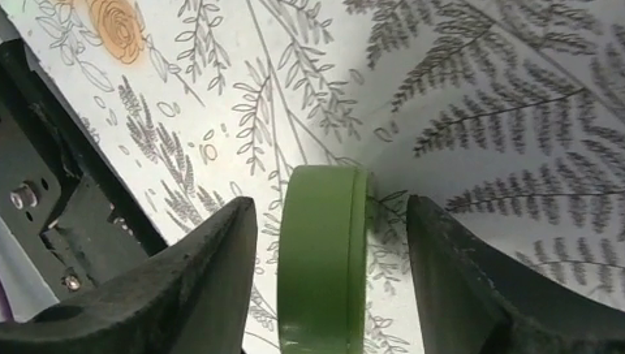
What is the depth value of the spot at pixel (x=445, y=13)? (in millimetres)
roughly 123 millimetres
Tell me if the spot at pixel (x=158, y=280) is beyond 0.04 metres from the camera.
yep
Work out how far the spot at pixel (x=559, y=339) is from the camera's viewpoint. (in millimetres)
roughly 51 millimetres
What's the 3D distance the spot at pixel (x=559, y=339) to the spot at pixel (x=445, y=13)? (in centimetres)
roughly 8.9 centimetres
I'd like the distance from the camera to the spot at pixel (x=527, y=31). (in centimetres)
roughly 11.4 centimetres
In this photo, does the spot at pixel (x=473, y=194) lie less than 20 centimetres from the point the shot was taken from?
yep
